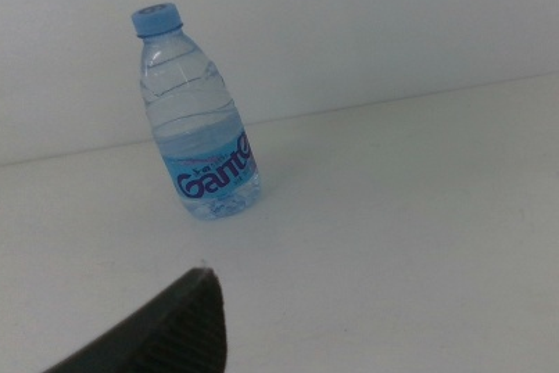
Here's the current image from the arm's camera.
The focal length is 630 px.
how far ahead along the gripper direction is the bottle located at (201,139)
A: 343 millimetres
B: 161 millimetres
A
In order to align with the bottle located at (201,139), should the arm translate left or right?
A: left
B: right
A
